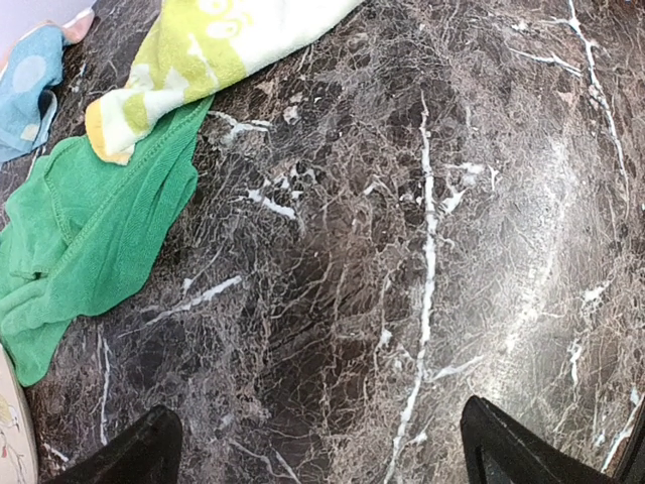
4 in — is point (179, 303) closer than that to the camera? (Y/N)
N

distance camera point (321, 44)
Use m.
around 0.252 m

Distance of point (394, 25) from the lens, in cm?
around 24.5 cm

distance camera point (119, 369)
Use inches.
around 9.1 in

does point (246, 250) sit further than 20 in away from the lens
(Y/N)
N

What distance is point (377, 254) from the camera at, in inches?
around 8.4 in

